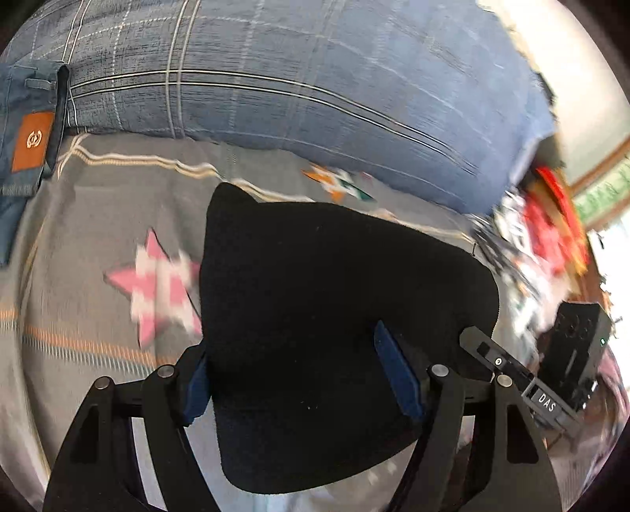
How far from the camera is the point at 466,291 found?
14.6 centimetres

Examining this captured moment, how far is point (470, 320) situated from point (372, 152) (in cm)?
30.0

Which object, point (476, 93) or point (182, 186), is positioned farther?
point (476, 93)

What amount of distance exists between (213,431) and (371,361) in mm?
133

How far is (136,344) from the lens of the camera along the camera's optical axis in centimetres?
14.5

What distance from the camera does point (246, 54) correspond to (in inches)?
7.84

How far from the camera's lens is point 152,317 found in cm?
15.9

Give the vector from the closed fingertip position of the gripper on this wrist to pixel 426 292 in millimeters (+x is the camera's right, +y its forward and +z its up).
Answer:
(76, 4, 14)

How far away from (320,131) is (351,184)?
9.2 cm

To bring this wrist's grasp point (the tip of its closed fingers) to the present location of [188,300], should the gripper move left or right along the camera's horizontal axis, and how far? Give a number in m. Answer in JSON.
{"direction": "left", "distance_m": 0.091}

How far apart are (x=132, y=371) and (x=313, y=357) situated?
14.1cm

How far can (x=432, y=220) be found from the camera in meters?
0.396

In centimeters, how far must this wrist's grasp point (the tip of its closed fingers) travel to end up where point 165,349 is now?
11.1

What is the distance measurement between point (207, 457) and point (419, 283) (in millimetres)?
201

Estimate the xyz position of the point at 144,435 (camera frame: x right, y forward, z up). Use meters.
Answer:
(-0.120, 0.117, -0.134)

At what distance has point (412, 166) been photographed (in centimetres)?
38.2

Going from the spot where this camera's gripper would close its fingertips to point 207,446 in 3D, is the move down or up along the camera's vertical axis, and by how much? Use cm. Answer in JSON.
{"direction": "down", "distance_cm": 10.9}

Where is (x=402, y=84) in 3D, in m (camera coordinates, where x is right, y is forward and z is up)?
(0.143, 0.261, 0.250)

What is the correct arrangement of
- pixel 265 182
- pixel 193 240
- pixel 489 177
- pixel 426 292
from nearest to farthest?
pixel 426 292 → pixel 193 240 → pixel 265 182 → pixel 489 177

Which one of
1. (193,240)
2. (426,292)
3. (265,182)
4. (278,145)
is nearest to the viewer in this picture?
(426,292)

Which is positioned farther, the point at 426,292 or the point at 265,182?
the point at 265,182

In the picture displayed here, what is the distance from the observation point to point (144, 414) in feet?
0.162

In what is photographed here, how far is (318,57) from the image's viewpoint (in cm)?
22.0

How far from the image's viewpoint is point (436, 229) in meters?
0.386

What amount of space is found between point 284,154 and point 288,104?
73 mm

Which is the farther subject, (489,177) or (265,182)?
(489,177)

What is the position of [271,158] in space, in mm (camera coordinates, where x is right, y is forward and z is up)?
(-43, 305, 135)
